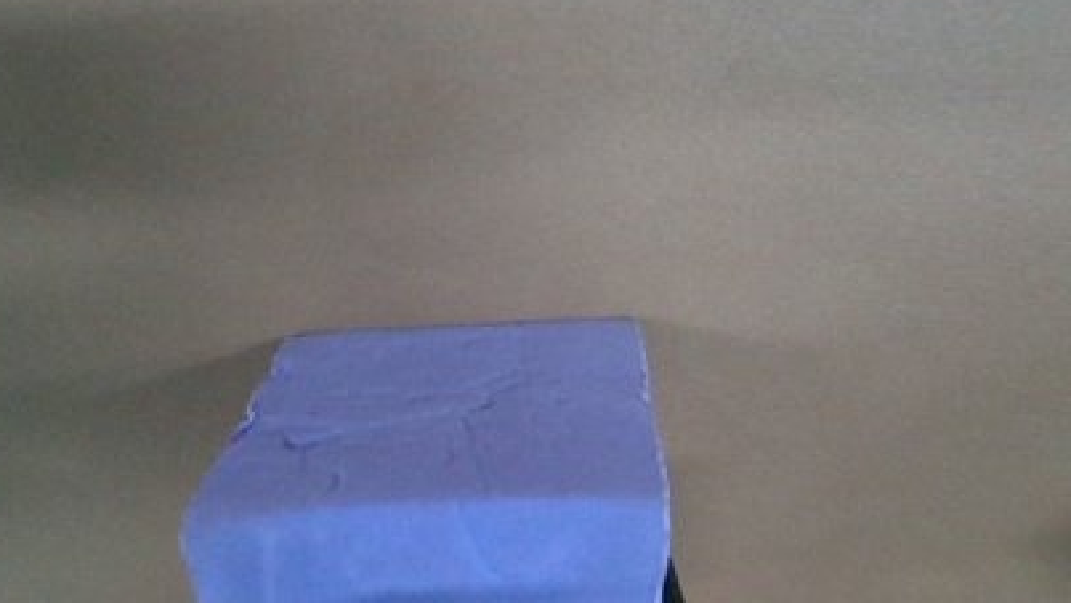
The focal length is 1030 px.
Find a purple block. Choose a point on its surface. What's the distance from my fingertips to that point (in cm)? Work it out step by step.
Where the fingertips would meet: pixel (457, 598), depth: about 16.4 cm
Purple block: pixel (426, 537), depth: about 11.6 cm
Forward = object depth - fingertip depth = 11.6 - 16.4 = -4.8 cm
Right of the fingertips: about 0.0 cm
Down from the fingertips: about -2.4 cm
Total distance = sqrt(forward^2 + right^2 + down^2) = sqrt((-4.8)^2 + 0.0^2 + (-2.4)^2) = 5.4 cm
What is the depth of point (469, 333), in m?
0.16
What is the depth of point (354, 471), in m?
0.12
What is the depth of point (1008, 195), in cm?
16.3
